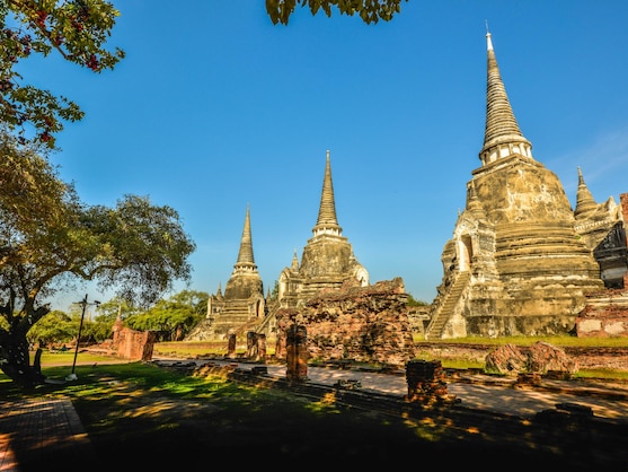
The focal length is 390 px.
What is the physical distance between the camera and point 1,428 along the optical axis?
6.55 metres

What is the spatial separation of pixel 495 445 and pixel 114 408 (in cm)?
698

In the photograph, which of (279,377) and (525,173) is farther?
(525,173)

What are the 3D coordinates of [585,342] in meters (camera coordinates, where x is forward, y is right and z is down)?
(13.03, 9.20, 3.61)

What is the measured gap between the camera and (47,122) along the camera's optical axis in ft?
20.4

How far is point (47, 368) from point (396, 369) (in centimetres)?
1622

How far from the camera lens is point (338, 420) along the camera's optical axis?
6607 mm

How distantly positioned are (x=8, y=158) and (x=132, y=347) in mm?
19530

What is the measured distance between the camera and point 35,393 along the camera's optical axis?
33.8 ft

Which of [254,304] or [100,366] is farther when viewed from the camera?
[254,304]

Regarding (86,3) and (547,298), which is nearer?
(86,3)

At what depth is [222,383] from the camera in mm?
11909

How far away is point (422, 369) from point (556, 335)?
11806mm

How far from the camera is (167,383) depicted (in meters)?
11.7

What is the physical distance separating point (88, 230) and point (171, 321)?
37725 mm

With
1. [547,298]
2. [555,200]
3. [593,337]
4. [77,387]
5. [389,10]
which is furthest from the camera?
[555,200]

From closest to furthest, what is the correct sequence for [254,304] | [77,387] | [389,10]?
[389,10], [77,387], [254,304]

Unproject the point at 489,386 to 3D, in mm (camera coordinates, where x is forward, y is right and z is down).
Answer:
(9451, 4288, 3667)

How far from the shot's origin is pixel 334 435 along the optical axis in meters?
5.66

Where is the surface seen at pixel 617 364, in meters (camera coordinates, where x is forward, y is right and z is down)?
(10.83, 8.55, 3.61)

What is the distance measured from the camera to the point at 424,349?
1587cm

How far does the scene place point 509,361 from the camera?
11.5 metres

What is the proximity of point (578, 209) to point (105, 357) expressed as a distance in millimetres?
36041
